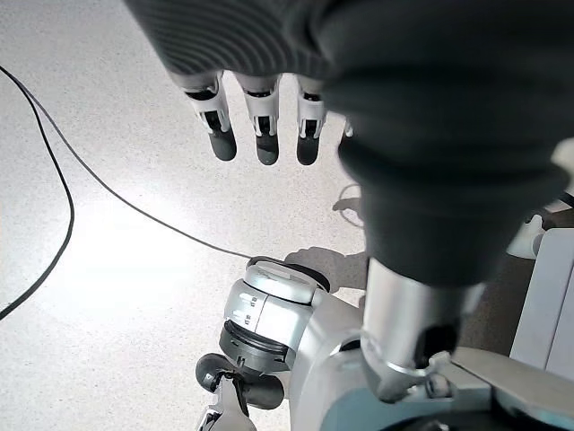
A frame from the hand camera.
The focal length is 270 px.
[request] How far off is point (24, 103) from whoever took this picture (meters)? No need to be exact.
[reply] 0.62m
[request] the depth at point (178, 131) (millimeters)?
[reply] 646mm
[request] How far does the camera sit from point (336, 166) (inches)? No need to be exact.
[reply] 28in
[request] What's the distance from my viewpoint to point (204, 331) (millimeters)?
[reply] 623mm
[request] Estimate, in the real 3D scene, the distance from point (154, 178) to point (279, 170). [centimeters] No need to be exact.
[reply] 29cm
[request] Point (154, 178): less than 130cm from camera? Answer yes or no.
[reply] yes
